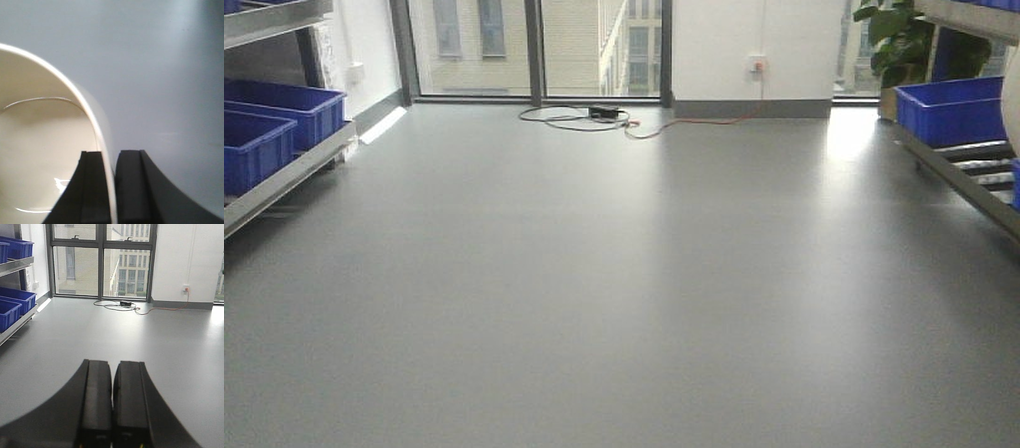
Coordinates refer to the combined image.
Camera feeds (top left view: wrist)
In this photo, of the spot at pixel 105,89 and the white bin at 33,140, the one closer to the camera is the white bin at 33,140.
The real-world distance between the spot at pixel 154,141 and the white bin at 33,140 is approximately 111 centimetres.
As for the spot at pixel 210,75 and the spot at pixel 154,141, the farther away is the spot at pixel 210,75.
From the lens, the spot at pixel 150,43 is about 169 centimetres away.
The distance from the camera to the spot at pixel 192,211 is 7 centimetres.
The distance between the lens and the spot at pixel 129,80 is 141 centimetres.
